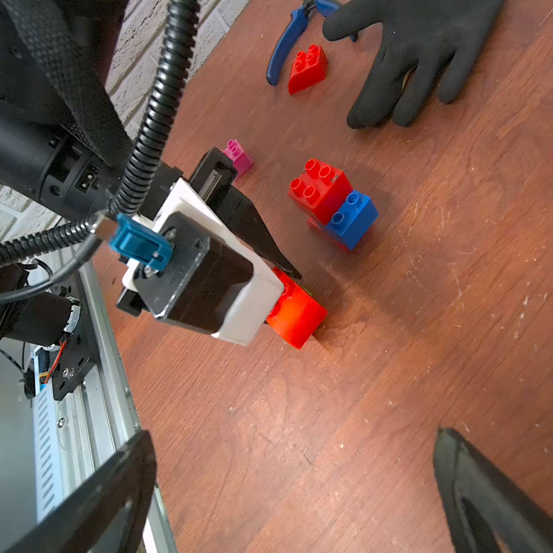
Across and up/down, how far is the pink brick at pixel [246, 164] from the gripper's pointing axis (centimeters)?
Left: 6.0 centimeters / up: 3.3 centimeters
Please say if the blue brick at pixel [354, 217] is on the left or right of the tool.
Right
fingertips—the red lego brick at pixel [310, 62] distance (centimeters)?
~35.9 centimeters
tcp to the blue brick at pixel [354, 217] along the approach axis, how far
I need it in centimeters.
~13.6 centimeters
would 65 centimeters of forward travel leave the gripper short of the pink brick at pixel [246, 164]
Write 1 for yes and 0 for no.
0
